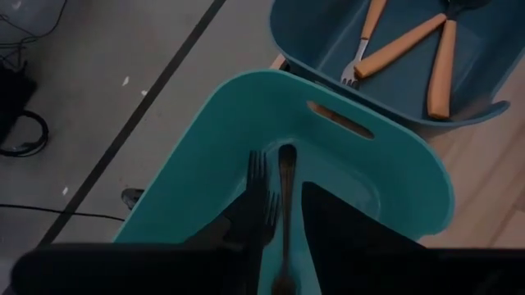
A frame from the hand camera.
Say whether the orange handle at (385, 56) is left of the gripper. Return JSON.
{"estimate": false}

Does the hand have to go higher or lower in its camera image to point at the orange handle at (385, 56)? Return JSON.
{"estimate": "up"}

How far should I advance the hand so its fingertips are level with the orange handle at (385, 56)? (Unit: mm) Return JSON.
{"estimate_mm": 213}

